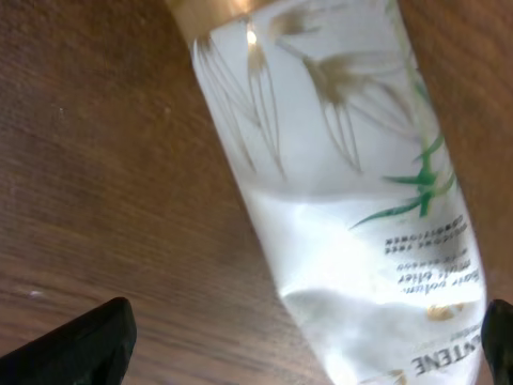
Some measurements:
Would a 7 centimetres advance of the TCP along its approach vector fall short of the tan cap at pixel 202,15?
no

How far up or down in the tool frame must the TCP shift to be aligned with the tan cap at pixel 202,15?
7.6 centimetres up

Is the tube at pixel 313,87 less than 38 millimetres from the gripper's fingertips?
no

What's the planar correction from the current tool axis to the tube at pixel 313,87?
0.3 centimetres right; 5.6 centimetres up

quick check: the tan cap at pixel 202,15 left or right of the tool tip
left

